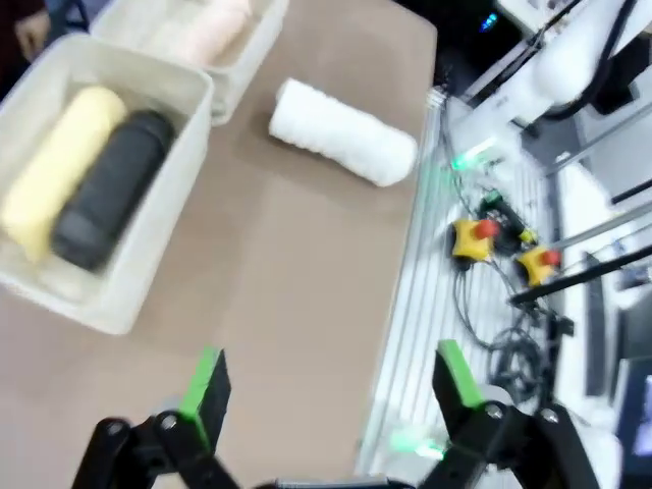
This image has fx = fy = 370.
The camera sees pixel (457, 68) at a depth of 211.0 cm.
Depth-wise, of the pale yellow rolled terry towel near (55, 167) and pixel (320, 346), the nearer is the pale yellow rolled terry towel near (55, 167).
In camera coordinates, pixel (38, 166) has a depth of 31.8 cm.
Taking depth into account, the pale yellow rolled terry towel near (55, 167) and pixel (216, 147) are 22.5 cm apart.
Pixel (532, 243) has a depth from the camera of 82.9 cm.
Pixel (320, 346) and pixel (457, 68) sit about 228.4 cm from each other.
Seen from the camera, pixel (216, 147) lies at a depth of 48.8 cm.
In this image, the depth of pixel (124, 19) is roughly 42.1 cm.
